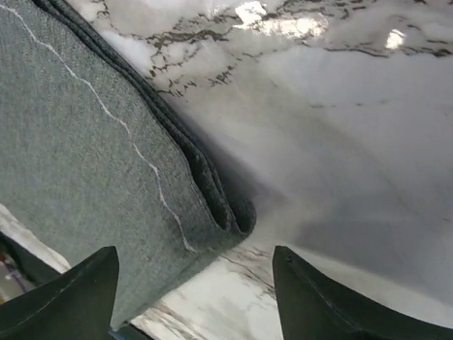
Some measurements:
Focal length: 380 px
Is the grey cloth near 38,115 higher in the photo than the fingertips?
Yes.
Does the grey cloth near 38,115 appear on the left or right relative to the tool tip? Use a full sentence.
To bring the tool in line with the grey cloth near 38,115, nudge it left.
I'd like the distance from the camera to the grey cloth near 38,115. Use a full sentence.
The distance between the lens and the grey cloth near 38,115 is 21 cm.
